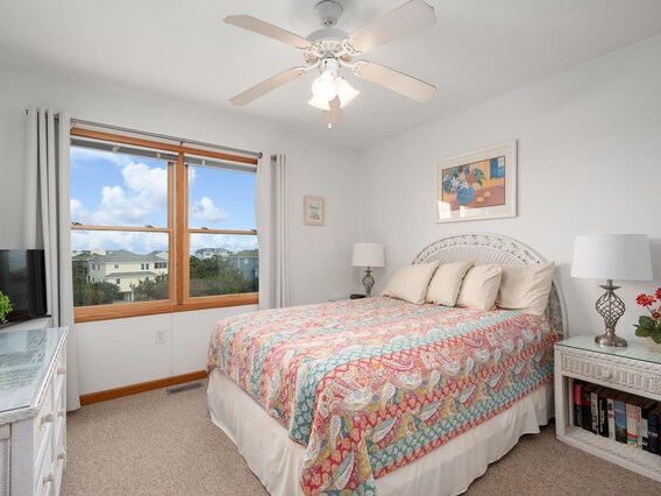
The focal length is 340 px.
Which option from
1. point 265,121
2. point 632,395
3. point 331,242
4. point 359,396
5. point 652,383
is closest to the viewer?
point 359,396

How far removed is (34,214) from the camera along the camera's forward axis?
256cm

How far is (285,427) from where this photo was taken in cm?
170

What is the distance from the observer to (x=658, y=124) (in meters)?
2.29

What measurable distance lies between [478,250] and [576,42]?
1.71m

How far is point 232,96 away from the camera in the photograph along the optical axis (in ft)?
10.1

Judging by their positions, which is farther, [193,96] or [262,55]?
[193,96]

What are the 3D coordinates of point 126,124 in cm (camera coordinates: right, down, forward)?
(-180, -109, 301)

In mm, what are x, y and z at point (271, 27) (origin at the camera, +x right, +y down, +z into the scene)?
(-278, -1039, 1622)

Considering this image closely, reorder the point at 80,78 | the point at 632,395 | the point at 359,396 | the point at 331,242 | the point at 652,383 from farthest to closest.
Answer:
the point at 331,242 → the point at 80,78 → the point at 632,395 → the point at 652,383 → the point at 359,396

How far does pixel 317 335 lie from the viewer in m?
2.00

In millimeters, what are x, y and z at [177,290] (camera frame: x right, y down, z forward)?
(-1507, 418, 3377)

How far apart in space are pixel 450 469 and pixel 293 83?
2856 mm

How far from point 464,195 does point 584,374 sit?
181 centimetres

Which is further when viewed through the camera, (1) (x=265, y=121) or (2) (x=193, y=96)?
(1) (x=265, y=121)

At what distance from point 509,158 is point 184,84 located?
286 cm

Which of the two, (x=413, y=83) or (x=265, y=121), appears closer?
(x=413, y=83)

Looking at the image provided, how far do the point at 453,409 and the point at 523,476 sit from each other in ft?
2.09

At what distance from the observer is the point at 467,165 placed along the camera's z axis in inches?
133

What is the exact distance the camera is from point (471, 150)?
11.0 feet

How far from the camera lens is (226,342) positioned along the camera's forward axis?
2.35 meters

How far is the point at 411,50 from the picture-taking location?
2.37 m

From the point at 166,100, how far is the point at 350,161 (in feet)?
7.59
